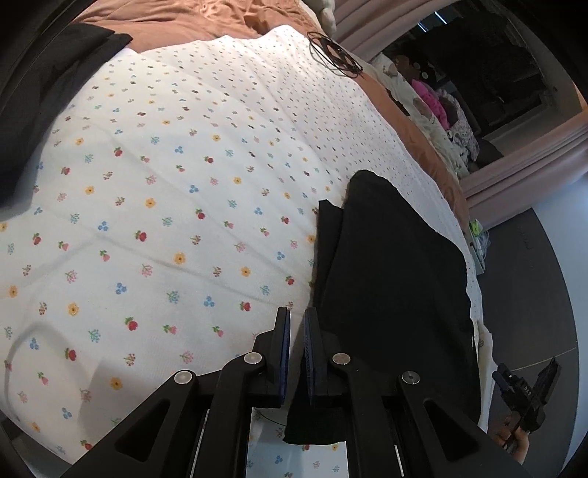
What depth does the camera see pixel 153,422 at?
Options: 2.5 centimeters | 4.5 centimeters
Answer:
4.5 centimeters
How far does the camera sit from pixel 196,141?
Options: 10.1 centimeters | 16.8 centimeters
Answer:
16.8 centimeters
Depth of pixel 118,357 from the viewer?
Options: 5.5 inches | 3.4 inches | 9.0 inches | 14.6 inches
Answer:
3.4 inches
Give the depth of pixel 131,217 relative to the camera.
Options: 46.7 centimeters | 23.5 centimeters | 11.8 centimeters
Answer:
11.8 centimeters
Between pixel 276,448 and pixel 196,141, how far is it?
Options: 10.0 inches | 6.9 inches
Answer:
10.0 inches
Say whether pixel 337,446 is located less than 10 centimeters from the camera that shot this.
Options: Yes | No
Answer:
No
